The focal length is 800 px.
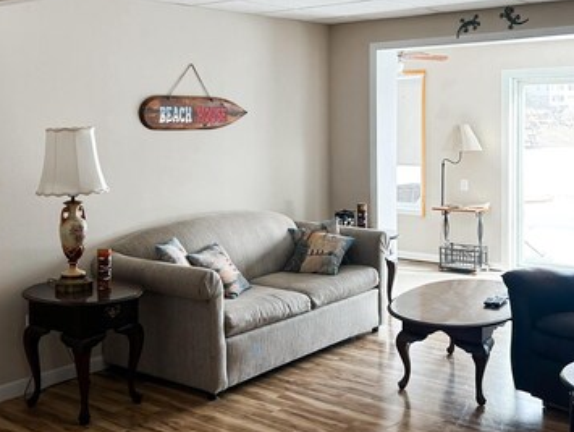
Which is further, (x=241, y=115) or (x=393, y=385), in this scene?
(x=241, y=115)

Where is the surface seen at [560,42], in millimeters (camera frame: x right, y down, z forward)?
(2561, -1623, 7446)

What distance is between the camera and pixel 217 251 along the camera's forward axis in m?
5.03

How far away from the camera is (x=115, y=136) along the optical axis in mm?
4897

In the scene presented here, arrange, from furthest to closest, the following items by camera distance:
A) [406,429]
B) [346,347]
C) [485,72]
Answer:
1. [485,72]
2. [346,347]
3. [406,429]

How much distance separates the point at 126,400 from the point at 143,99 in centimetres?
185

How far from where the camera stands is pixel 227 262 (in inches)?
196

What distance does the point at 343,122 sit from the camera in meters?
6.66

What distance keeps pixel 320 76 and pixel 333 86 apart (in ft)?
0.51

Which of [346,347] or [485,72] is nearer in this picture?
[346,347]

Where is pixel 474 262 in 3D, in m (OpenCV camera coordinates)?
(1.81, 0.45, 7.81)

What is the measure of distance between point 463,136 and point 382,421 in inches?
170

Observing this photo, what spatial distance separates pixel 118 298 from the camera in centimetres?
414

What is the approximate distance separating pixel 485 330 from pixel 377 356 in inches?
42.8

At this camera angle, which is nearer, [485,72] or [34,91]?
[34,91]

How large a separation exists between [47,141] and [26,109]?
338 millimetres

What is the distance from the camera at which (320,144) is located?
21.9 feet

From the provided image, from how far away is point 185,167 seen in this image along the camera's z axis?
5.39 metres

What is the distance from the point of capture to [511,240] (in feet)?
25.9

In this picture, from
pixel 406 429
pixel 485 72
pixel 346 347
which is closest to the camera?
pixel 406 429

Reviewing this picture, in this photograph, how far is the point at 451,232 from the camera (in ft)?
26.8

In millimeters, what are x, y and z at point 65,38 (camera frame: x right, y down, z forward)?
(-1288, -1033, 4557)

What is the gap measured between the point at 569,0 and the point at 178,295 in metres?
3.26
